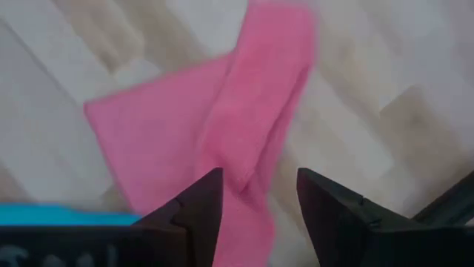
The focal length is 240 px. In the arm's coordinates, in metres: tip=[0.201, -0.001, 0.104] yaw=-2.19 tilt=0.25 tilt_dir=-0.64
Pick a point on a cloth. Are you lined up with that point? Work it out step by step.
Cloth: at (18, 214)
Spot straight below the gripper: (249, 144)
Gap right in the image ~ -0.215 m
Gap up in the image ~ -0.069 m
Image right, in the arm's axes = (cos(yaw), sin(yaw)) = (cos(-2.19), sin(-2.19)) = (-0.580, -0.814)
Image up, in the arm's axes = (-sin(yaw), cos(yaw)) = (0.814, -0.580)
Move = gap right * image right + gap up * image up = -0.215 * (-0.580, -0.814) + (-0.069) * (0.814, -0.580) = (0.069, 0.215) m
Goal = tip + move = (0.201, -0.001) + (0.069, 0.215) = (0.270, 0.214) m
Length of the move = sqrt(0.069**2 + 0.215**2) = 0.226 m
Lined up (within 0.02 m)? 0.226 >= 0.02, so no
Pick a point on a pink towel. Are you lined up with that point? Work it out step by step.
Pink towel: at (198, 121)
Spot straight below the gripper: (249, 144)
Gap right in the image ~ -0.046 m
Gap up in the image ~ 0.020 m
Image right, in the arm's axes = (cos(yaw), sin(yaw)) = (cos(-2.19), sin(-2.19)) = (-0.580, -0.814)
Image up, in the arm's axes = (-sin(yaw), cos(yaw)) = (0.814, -0.580)
Move = gap right * image right + gap up * image up = -0.046 * (-0.580, -0.814) + 0.020 * (0.814, -0.580) = (0.043, 0.026) m
Goal = tip + move = (0.201, -0.001) + (0.043, 0.026) = (0.244, 0.025) m
Length of the move = sqrt(0.043**2 + 0.026**2) = 0.050 m
Lined up (within 0.02 m)? 0.050 >= 0.02, so no
